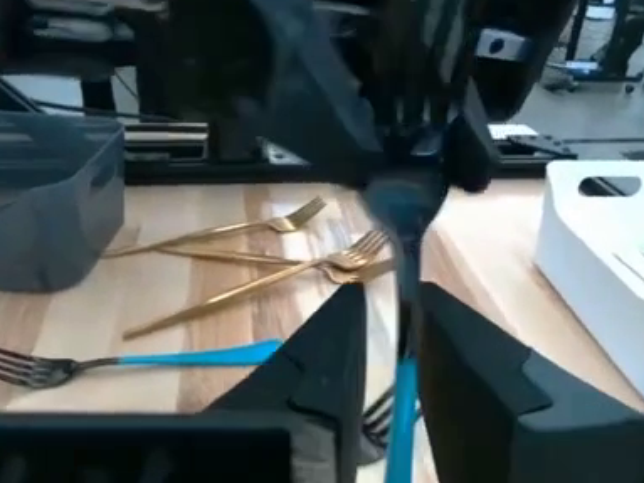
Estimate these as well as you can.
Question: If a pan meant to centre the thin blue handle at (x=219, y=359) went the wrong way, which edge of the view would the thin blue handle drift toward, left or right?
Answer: left

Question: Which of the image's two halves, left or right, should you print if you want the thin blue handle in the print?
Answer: left

